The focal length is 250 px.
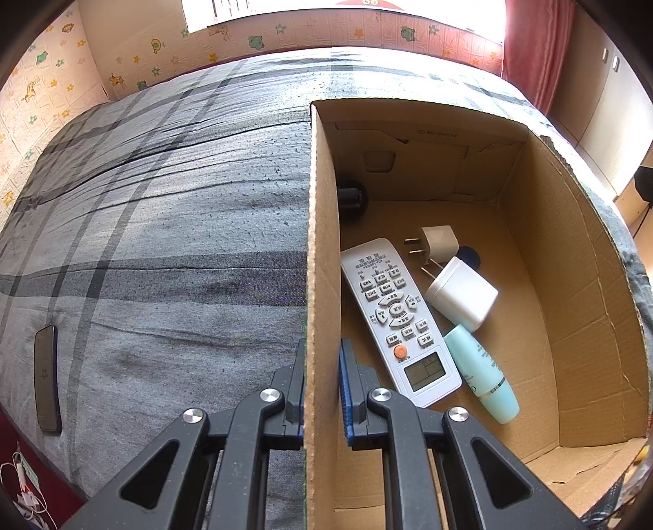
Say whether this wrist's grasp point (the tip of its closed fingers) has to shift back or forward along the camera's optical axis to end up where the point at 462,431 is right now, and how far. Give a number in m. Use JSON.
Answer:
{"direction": "back", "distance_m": 0.073}

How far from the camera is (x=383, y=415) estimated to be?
0.073 metres

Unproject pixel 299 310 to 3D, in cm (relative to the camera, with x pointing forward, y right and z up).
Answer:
(19.9, -1.8, -2.3)

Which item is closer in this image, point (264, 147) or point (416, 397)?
point (416, 397)

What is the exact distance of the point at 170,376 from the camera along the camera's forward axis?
0.175m

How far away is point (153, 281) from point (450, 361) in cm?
28.4

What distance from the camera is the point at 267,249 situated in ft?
0.754

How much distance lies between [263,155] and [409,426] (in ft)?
1.108

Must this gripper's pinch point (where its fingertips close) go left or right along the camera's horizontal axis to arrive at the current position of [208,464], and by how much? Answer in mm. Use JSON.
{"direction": "left", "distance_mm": 35}

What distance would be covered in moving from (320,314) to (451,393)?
13.1 cm

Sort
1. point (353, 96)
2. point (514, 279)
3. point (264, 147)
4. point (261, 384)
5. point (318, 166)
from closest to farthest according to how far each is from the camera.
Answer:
1. point (318, 166)
2. point (261, 384)
3. point (514, 279)
4. point (264, 147)
5. point (353, 96)

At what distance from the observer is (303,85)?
42.3 cm

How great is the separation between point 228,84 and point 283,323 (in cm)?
64.2

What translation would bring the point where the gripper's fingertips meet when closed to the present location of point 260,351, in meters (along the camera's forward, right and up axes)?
(0.054, -0.046, -0.018)

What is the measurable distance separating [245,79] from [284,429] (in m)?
0.717

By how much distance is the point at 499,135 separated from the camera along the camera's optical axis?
16.7cm

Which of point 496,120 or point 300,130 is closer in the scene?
point 496,120

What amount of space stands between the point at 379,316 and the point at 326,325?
86 mm

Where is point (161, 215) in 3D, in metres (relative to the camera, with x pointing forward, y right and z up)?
(0.269, -0.205, 0.086)

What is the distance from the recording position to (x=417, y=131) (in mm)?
182

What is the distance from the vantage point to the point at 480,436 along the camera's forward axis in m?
0.054

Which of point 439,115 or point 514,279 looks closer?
point 439,115

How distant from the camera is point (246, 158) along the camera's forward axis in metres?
0.304

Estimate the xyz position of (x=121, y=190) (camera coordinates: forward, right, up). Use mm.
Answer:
(308, -343, 157)

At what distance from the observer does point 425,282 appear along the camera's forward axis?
0.204 meters

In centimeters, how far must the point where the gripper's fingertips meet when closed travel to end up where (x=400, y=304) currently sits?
7.4

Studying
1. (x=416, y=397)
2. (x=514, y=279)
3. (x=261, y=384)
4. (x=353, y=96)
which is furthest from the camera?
(x=353, y=96)
